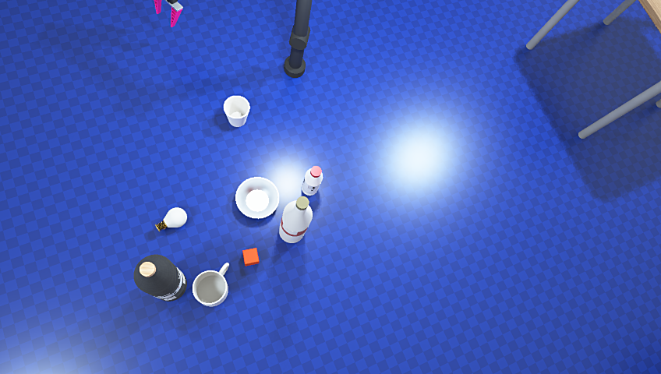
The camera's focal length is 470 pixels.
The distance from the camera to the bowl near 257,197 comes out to 1.4 m.
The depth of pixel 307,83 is 1.5 m.
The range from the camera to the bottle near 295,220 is 1.2 m.
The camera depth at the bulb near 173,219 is 1.3 m.
